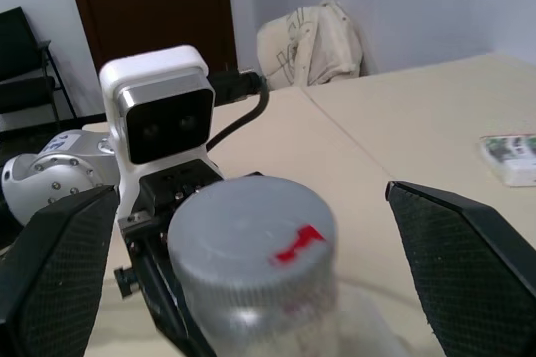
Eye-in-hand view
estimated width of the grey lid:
1.8 inches
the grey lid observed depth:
4.2 inches
